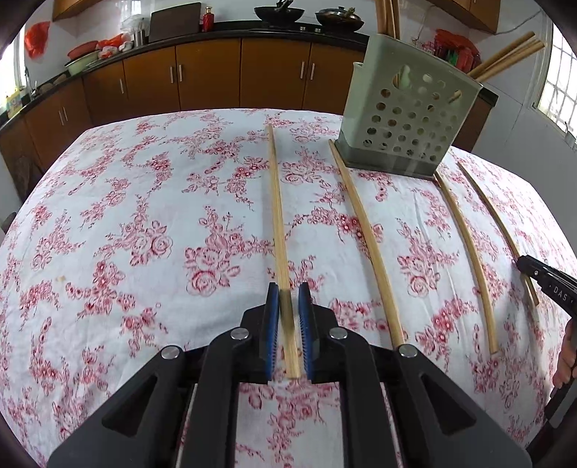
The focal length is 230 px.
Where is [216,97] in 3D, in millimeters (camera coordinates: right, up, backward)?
(-416, 795, -1094)

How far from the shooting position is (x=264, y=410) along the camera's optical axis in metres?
0.085

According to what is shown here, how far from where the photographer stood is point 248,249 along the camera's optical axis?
0.478 feet

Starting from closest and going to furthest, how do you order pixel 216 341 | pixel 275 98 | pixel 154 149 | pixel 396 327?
pixel 216 341, pixel 396 327, pixel 154 149, pixel 275 98

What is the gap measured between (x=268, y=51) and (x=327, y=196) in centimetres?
119.1

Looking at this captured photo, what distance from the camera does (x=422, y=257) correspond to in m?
0.156

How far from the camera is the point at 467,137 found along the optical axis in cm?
128.2

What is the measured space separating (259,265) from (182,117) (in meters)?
0.258

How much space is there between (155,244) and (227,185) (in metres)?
0.078

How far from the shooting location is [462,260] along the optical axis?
0.517 ft

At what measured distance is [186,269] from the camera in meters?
0.131

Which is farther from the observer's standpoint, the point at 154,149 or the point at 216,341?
the point at 154,149

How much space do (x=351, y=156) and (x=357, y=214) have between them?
76mm

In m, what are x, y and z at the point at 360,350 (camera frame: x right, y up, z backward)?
(0.024, -0.039, -0.066)

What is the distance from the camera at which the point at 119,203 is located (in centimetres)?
15.9

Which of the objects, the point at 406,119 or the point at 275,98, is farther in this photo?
the point at 275,98

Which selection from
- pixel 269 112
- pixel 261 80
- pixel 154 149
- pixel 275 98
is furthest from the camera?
pixel 275 98

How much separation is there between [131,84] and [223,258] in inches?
59.10

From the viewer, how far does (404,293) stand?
0.443 ft

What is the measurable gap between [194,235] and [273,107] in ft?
4.224

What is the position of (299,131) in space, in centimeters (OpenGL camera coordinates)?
(1.3, 12.6, -25.7)

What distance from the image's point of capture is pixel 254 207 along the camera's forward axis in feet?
0.557
